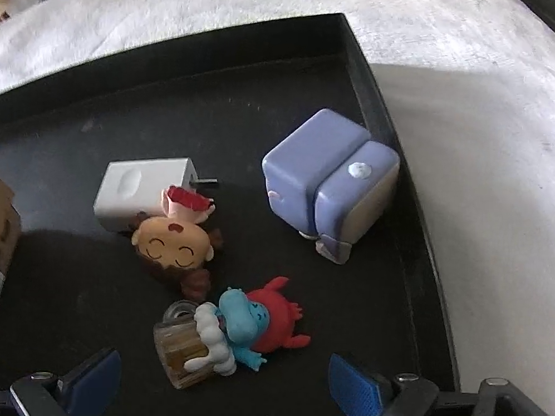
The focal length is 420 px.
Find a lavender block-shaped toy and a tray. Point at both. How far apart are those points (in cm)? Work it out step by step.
Lavender block-shaped toy: at (330, 178), depth ≈ 15.9 cm
Tray: at (216, 98), depth ≈ 26.7 cm
Gap across the image ≈ 8.9 cm
Depth gap = 26.7 - 15.9 = 10.8 cm
Distance = sqrt(gap across the image^2 + depth gap^2) = sqrt(8.9^2 + 10.8^2) = 14.0 cm
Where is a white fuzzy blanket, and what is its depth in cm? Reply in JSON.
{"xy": [538, 183], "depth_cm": 16.9}
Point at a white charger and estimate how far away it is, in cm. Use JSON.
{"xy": [132, 186], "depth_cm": 21.3}
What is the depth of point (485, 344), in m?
0.141
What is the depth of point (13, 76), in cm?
41.2
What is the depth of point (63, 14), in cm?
48.5
